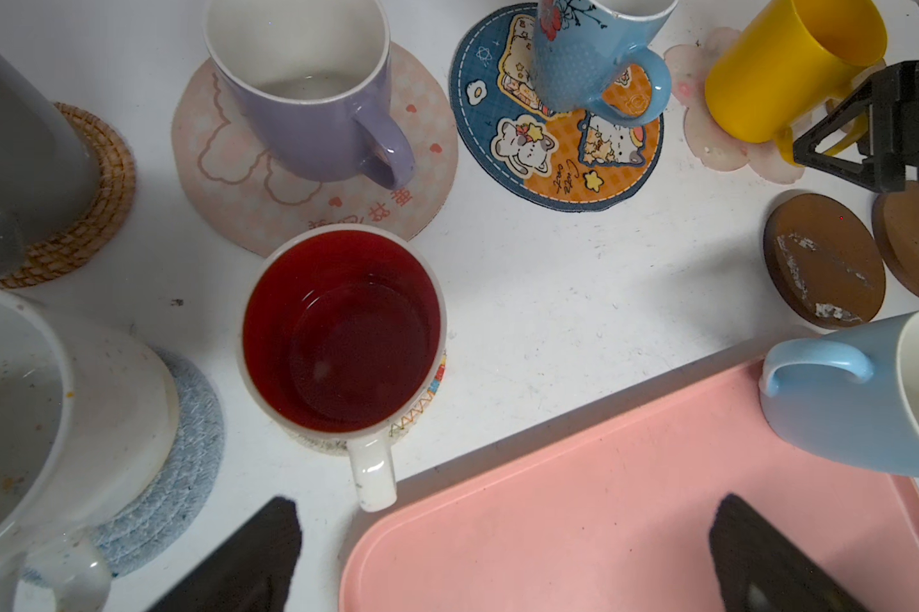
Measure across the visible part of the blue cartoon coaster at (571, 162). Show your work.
Actual size: about 17.4 cm
Edges: (461, 43), (630, 195)
Apparent size = sqrt((630 - 461)^2 + (195 - 43)^2) = 227 px
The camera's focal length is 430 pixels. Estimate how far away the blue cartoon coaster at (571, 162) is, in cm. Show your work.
Distance = focal length * actual size / apparent size = 430 * 17.4 / 227 = 33.0 cm
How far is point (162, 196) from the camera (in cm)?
25.9
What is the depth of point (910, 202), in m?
0.40
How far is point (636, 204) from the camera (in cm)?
33.9
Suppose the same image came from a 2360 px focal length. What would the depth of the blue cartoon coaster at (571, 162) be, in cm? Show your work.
Distance = focal length * actual size / apparent size = 2360 * 17.4 / 227 = 180.9 cm
